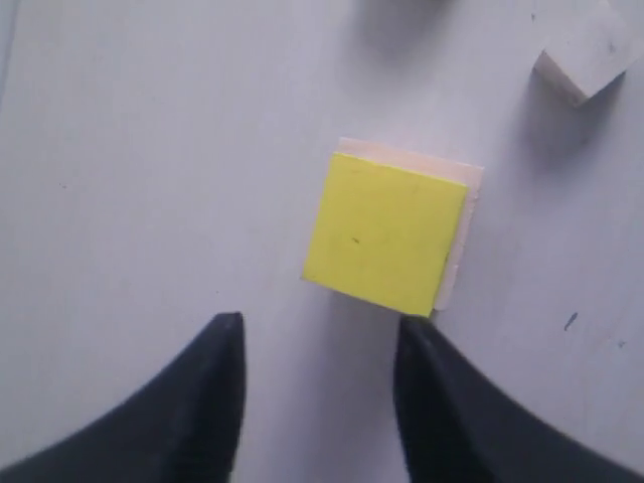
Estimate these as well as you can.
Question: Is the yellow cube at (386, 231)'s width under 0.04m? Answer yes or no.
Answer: no

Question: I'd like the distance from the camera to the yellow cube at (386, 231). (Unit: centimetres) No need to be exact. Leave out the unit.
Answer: 21

